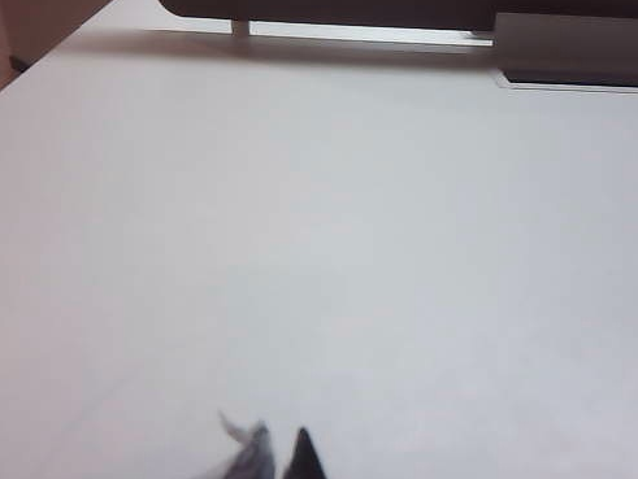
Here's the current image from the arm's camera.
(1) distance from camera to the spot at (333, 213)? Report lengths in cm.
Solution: Around 42.1 centimeters
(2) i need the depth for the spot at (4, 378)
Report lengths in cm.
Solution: Around 29.3 centimeters
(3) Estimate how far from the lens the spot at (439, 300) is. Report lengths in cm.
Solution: Around 34.6 centimeters
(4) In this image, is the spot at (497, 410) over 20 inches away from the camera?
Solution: Nope
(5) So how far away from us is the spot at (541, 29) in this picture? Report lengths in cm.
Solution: Around 69.6 centimeters
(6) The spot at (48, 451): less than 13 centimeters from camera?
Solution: Nope
